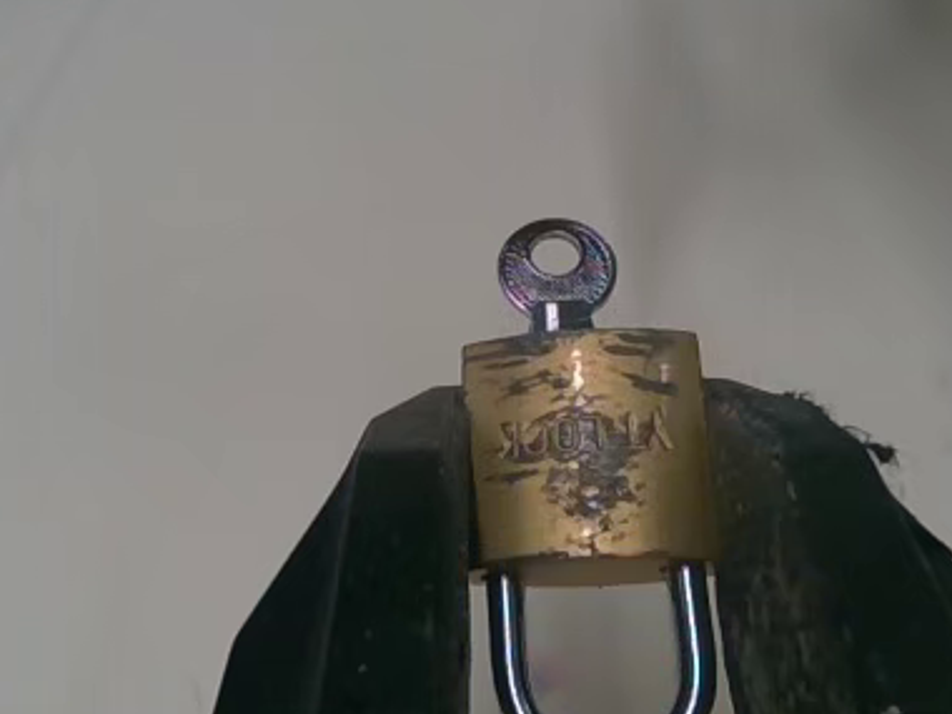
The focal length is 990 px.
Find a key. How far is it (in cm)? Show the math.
Position in the image: (554, 276)
Opposite edges: (499, 274), (615, 274)
Apparent size = 615 - 499 = 116 px
Actual size: about 1.2 cm
Depth = focal length * actual size / apparent size = 990 * 1.2 / 116 = 10.2 cm
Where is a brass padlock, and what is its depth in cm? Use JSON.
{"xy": [587, 449], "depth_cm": 8.7}
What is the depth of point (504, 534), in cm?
8.7
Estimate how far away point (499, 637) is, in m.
0.092
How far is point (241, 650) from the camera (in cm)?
6.6
